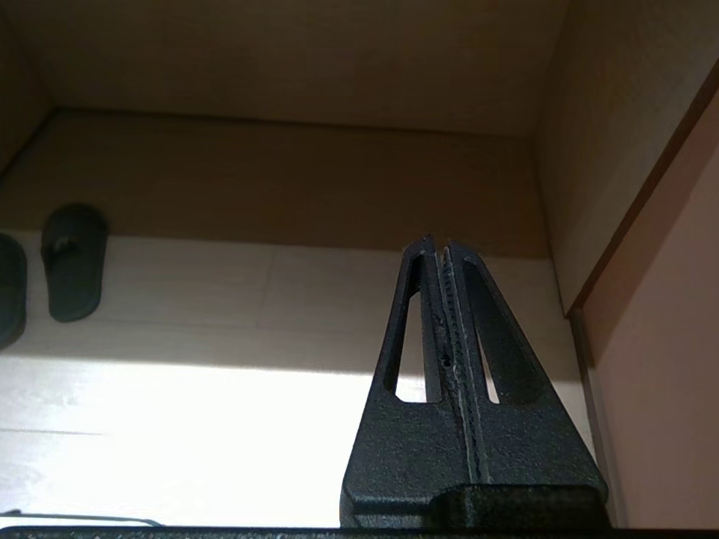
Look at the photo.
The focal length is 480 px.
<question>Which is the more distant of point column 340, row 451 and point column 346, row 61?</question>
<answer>Point column 346, row 61.</answer>
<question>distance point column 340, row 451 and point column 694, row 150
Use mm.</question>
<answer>About 613 mm.</answer>
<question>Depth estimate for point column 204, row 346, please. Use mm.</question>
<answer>About 847 mm.</answer>
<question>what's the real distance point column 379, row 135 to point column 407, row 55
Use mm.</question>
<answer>About 200 mm.</answer>
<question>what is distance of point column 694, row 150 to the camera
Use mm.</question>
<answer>About 518 mm.</answer>
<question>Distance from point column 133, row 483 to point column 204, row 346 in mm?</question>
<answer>About 224 mm.</answer>
